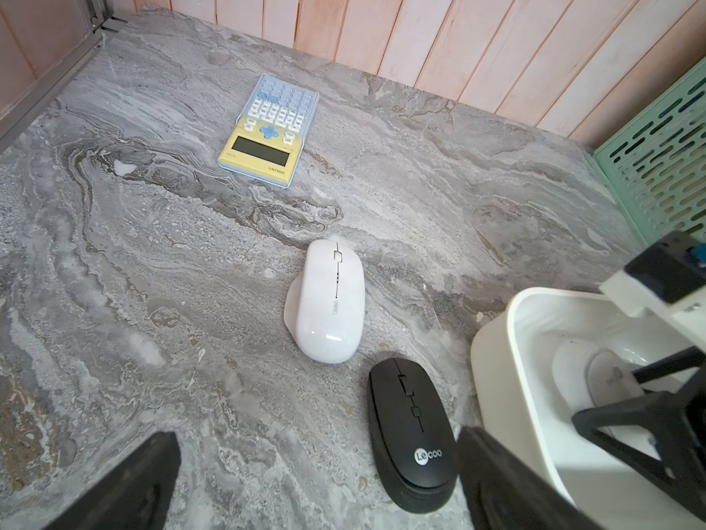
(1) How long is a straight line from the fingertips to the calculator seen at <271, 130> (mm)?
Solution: 322 millimeters.
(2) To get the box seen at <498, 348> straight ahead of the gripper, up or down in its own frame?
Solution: Down.
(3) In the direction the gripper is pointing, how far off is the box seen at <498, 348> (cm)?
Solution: 11.7 centimeters.
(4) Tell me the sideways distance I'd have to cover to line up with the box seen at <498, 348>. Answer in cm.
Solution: 14.0 centimeters right.
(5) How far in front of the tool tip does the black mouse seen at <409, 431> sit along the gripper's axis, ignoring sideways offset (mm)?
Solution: 76 millimeters.
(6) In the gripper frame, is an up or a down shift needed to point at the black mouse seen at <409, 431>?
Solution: Down.
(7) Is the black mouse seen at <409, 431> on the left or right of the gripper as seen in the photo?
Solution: Right.
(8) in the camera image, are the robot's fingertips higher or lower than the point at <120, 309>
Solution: Lower.
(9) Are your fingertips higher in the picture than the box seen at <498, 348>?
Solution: No.
